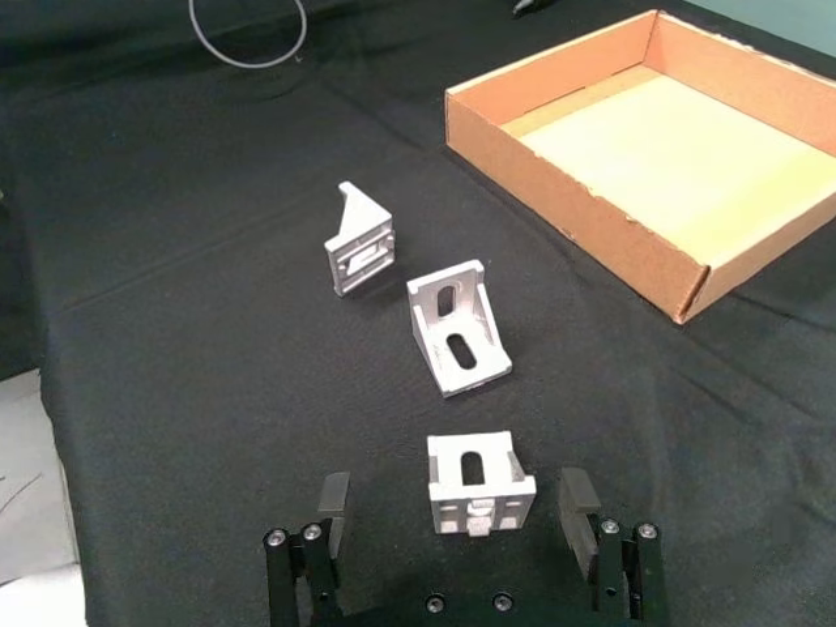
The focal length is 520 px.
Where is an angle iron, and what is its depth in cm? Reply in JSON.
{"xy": [482, 487], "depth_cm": 16.9}
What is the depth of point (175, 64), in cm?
45.5
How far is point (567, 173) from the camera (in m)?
0.272
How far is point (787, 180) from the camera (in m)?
0.324
